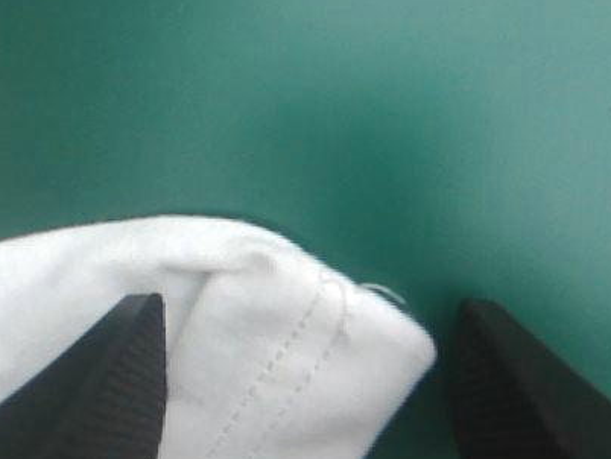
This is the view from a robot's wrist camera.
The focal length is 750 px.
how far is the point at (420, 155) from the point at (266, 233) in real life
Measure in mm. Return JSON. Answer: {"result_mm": 30}
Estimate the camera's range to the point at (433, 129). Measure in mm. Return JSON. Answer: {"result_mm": 127}
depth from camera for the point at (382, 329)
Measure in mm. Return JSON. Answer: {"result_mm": 127}
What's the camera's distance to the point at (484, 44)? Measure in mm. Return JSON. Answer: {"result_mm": 125}
